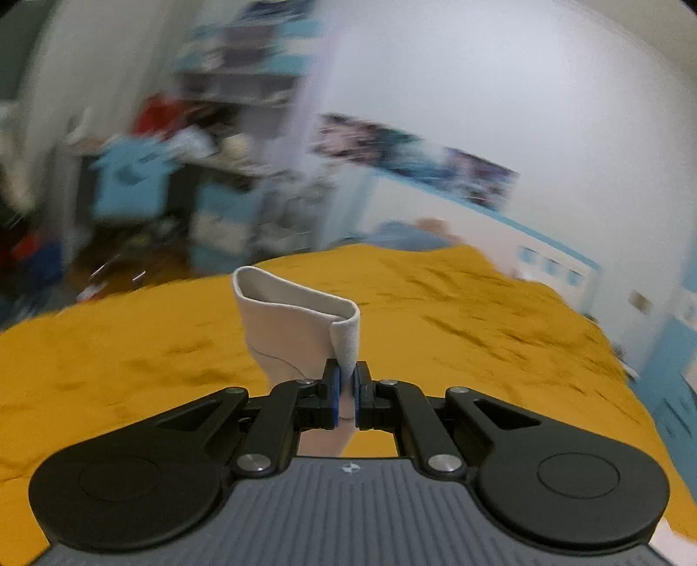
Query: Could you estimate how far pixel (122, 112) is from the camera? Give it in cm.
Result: 172.7 centimeters
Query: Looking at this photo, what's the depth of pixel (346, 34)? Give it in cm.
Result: 177.5 centimeters
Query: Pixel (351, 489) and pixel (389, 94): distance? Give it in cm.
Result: 221.5 centimeters
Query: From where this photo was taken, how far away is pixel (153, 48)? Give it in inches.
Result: 63.9 inches
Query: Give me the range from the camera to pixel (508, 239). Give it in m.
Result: 1.762 meters
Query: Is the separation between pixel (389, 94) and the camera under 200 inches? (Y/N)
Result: Y
